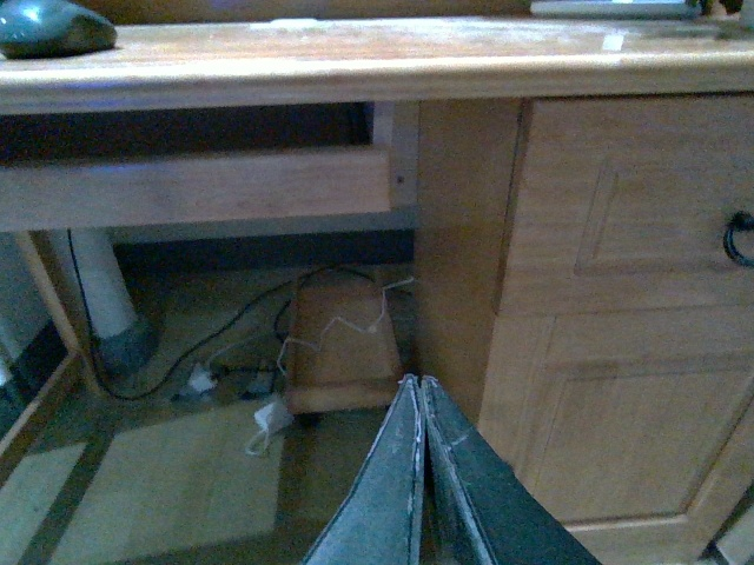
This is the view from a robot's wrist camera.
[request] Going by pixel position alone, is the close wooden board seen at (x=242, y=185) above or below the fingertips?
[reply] Above.
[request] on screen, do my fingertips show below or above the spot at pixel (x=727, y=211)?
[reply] Below.
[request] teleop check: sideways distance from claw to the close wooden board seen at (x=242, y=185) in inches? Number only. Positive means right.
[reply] -4.1
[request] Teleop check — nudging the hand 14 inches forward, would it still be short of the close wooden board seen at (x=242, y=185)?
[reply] No.
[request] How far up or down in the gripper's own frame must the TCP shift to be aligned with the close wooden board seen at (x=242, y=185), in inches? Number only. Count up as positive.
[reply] -1.3
